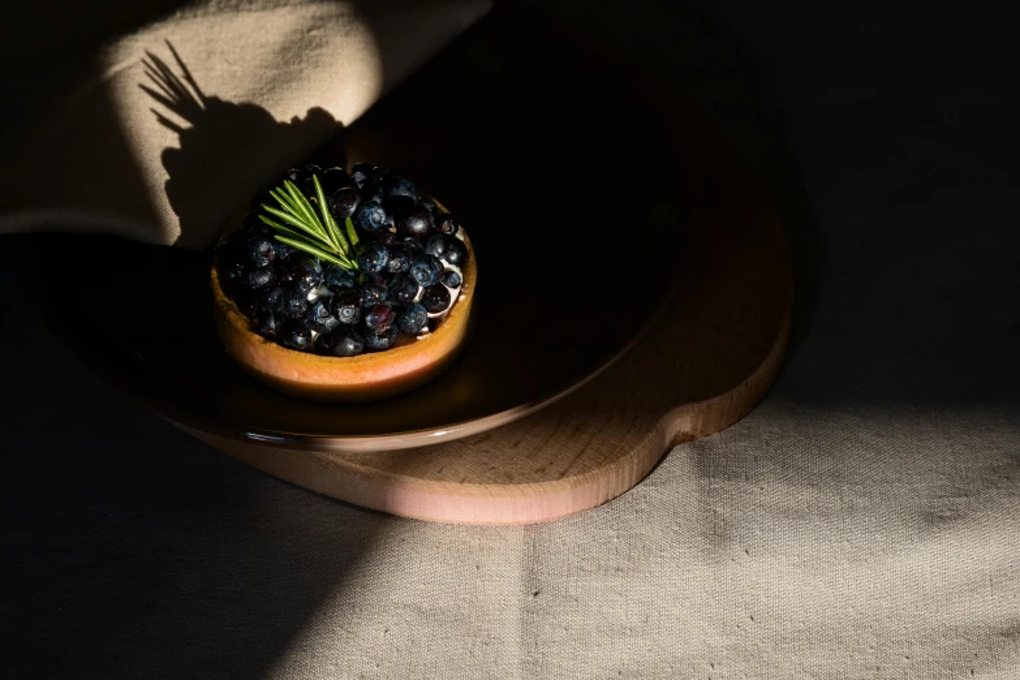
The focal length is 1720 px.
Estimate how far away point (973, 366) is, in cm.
68.7
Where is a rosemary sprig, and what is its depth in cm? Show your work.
Location: (310, 226)
Endpoints: (270, 194), (357, 266)
Apparent size = sqrt((357 - 270)^2 + (266 - 194)^2) = 113 px
Physical size ≈ 3.8 cm
Depth = focal length * physical size / apparent size = 1720 * 3.8 / 113 = 57.8 cm
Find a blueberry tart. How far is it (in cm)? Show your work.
Location: (344, 285)
Endpoints: (214, 285), (474, 283)
Apparent size = sqrt((474 - 214)^2 + (285 - 283)^2) = 260 px
Physical size ≈ 8.9 cm
Depth = focal length * physical size / apparent size = 1720 * 8.9 / 260 = 58.9 cm
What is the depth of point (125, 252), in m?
0.635
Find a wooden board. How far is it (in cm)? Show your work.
Location: (612, 407)
Endpoints: (383, 511), (790, 282)
Apparent size = sqrt((790 - 383)^2 + (511 - 282)^2) = 467 px
Physical size ≈ 16.8 cm
Depth = focal length * physical size / apparent size = 1720 * 16.8 / 467 = 61.9 cm
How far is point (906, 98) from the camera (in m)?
0.804
